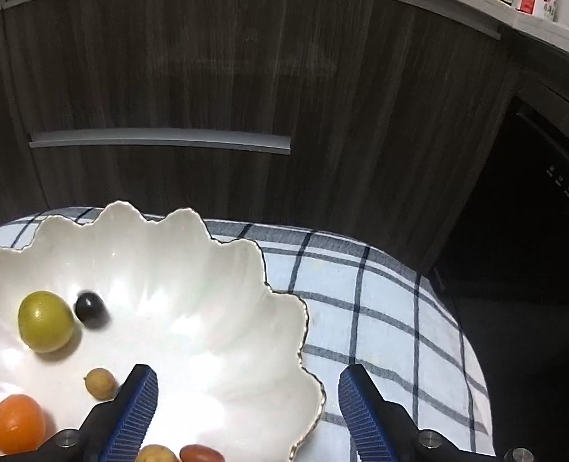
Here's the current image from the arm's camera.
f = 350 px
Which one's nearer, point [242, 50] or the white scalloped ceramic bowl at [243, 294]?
The white scalloped ceramic bowl at [243, 294].
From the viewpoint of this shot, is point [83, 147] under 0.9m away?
Yes.
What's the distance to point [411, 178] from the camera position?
71.1cm.
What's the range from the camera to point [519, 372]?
45.8cm.
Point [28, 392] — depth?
18.9cm.
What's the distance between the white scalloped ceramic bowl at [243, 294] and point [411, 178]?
57.8cm.
